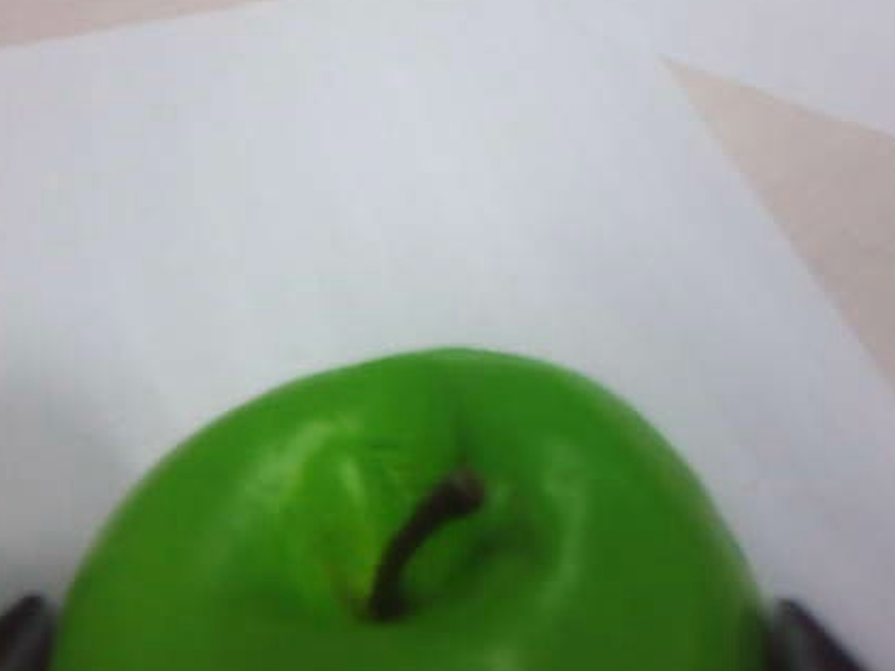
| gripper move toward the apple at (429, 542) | 2 mm right; 5 mm up; 5 mm forward |
